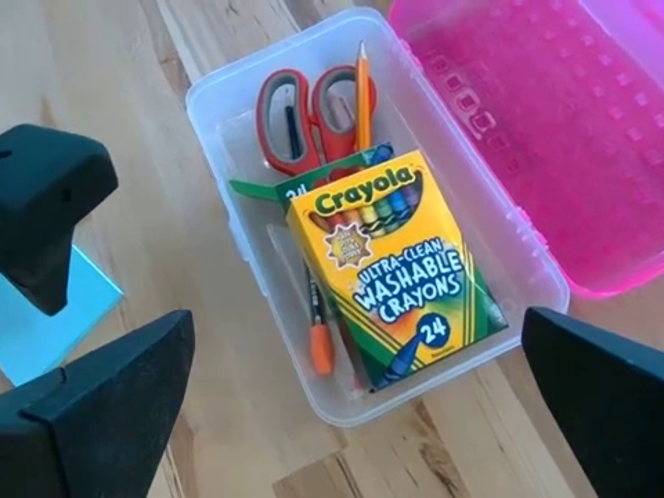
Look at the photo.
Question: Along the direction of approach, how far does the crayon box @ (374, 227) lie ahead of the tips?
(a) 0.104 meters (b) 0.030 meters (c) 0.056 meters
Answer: a

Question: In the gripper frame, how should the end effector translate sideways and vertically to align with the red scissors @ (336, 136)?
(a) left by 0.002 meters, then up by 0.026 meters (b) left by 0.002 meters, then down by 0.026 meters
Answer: a

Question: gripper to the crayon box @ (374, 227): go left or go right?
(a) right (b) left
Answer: a

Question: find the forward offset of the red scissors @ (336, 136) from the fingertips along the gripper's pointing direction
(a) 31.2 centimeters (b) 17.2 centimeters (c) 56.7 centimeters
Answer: b

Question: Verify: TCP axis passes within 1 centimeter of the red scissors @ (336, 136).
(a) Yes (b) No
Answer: b

